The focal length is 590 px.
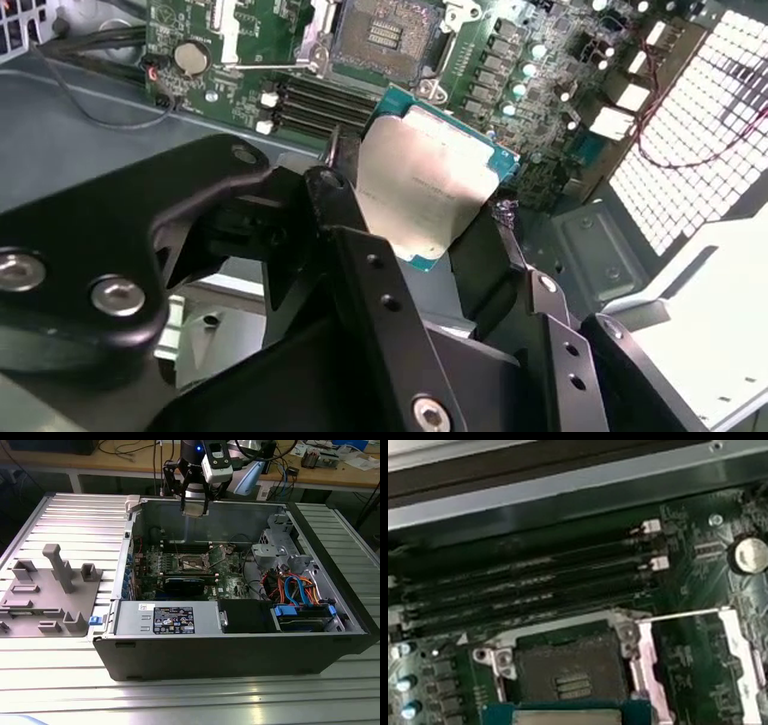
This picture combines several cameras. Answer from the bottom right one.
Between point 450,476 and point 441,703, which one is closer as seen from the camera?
point 450,476

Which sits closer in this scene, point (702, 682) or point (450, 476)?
point (450, 476)

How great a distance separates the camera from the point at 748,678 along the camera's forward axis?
289mm

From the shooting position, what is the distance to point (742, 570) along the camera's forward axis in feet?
1.105

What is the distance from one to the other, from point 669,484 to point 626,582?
63mm

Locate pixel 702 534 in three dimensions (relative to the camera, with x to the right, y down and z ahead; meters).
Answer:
(0.070, -0.028, 0.340)

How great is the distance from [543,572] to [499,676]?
2.50 inches

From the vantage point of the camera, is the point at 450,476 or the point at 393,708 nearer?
the point at 450,476

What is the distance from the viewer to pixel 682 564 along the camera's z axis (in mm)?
338

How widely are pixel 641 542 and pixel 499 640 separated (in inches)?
3.80

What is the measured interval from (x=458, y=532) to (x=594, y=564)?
7.9 cm

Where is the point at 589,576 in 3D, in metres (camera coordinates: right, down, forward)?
(0.006, -0.004, 0.333)

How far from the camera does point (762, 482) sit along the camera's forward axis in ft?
1.105

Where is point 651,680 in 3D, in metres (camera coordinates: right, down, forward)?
(0.039, 0.052, 0.325)

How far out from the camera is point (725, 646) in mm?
339

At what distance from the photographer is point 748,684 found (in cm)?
29.0

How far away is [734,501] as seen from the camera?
1.119 feet

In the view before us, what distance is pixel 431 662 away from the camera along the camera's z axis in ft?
1.076

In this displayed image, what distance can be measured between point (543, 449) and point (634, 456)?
1.14 inches

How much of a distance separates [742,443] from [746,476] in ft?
0.438

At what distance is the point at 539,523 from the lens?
12.67 inches
